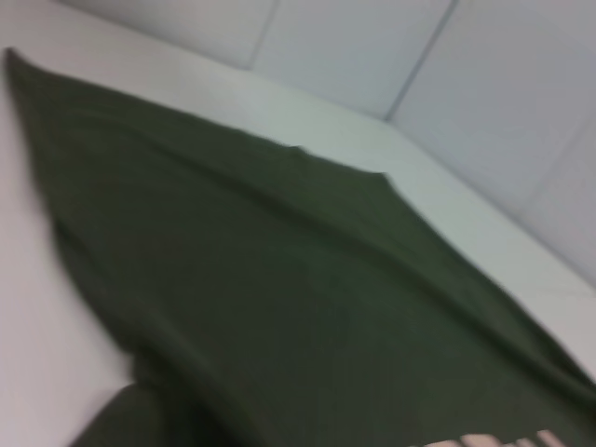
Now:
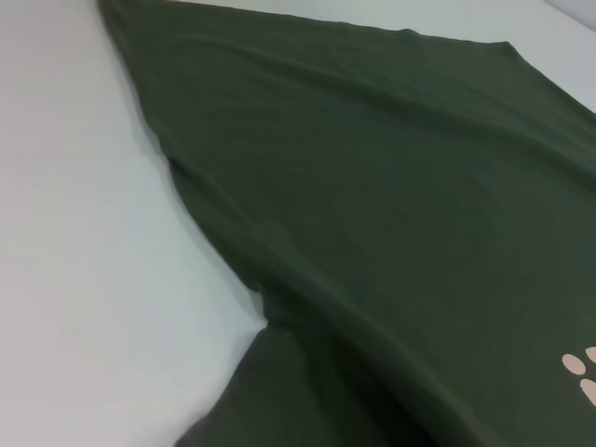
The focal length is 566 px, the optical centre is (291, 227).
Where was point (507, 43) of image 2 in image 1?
[384, 174]
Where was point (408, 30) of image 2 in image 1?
[299, 147]
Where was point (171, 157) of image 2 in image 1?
[58, 218]
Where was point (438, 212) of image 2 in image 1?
[307, 303]
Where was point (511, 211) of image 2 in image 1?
[371, 311]
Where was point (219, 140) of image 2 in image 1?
[108, 209]
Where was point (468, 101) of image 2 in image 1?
[344, 214]
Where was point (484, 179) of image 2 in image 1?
[351, 281]
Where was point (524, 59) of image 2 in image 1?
[394, 189]
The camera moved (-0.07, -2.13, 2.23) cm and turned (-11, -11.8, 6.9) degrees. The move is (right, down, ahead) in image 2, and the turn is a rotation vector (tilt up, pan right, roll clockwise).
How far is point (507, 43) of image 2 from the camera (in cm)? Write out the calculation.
In image 1: (384, 174)
Lens distortion: small
Without the rotation = (384, 174) rotated by (11, 11.8, -6.9) degrees = (501, 35)
Disparity in y = 35 - 43 = -8 px, too small to triangulate
Estimated depth ~ 74.0 cm
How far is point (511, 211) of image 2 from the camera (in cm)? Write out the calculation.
In image 1: (371, 311)
Lens distortion: small
Without the rotation = (371, 311) rotated by (11, 11.8, -6.9) degrees = (498, 185)
Disparity in y = 185 - 211 = -26 px
Pixels from centre = 185 - 227 = -42 px
Depth = (focal length * move down - pixels from centre * move ahead) / disparity = (566 * (-2.13) - (-42) * 2.23) / (-26) = (-1205.58 - (-93.66)) / (-26) = -1111.92 / (-26) = 42.8 cm
